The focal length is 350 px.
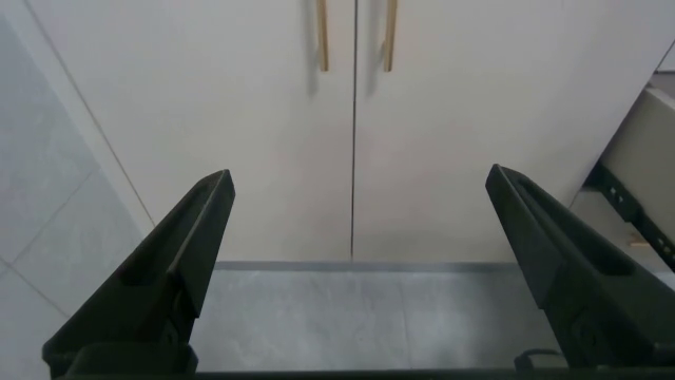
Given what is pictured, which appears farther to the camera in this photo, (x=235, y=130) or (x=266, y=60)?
(x=235, y=130)

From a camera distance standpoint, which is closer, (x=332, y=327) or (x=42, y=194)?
(x=42, y=194)

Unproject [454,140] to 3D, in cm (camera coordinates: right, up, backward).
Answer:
(17.8, 7.7, -52.1)

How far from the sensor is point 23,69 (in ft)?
1.361

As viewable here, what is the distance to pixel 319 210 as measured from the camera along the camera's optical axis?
0.620 m

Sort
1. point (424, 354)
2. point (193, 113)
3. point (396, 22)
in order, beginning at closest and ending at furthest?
point (396, 22)
point (193, 113)
point (424, 354)

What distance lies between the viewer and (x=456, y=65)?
44.0 centimetres

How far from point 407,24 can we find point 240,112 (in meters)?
0.250

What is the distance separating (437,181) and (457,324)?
36.8 cm

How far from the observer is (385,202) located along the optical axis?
608 millimetres

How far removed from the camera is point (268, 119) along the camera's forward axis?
492 mm

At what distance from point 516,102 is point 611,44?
0.402ft

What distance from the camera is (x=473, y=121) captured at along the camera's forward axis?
1.635 ft

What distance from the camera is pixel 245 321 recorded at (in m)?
0.757

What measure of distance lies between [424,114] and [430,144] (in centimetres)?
5.5

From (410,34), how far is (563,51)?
0.655 ft

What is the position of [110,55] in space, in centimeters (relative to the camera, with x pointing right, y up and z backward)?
(-28.9, 17.2, -42.5)

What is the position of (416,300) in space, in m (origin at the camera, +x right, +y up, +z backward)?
(0.181, -0.252, -0.783)

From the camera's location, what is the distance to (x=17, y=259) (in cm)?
41.5

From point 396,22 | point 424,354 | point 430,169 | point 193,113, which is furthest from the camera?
point 424,354

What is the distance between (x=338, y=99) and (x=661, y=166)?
1.550 feet

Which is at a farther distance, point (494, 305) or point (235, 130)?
point (494, 305)

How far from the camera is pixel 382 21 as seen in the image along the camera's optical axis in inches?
15.82
